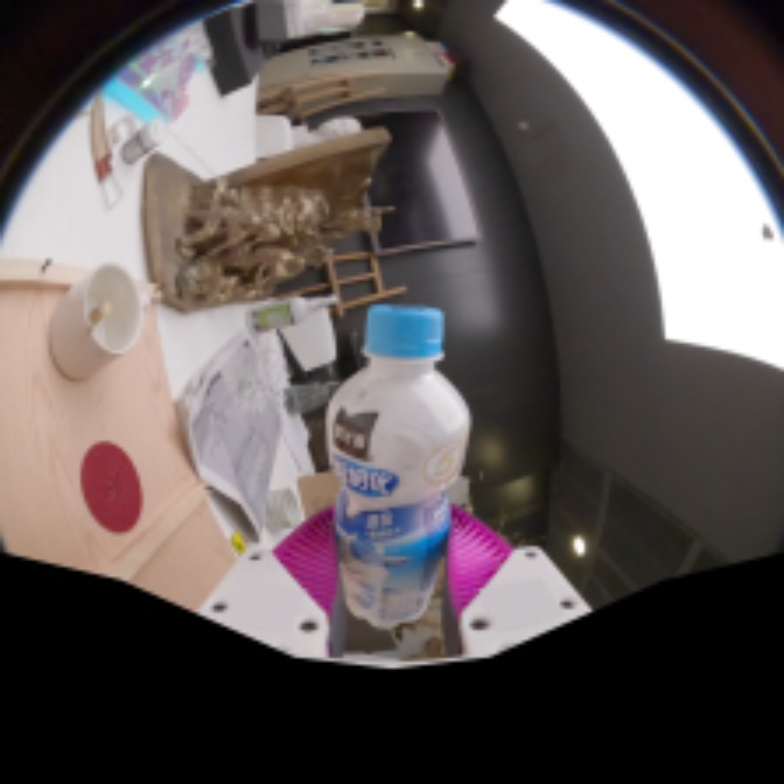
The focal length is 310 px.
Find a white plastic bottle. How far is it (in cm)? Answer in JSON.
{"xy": [397, 432], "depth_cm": 9.4}
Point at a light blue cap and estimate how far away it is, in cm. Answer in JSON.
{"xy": [393, 330], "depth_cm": 9.6}
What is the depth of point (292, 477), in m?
0.767
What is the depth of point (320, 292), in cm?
226.6
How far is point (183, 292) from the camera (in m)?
0.334
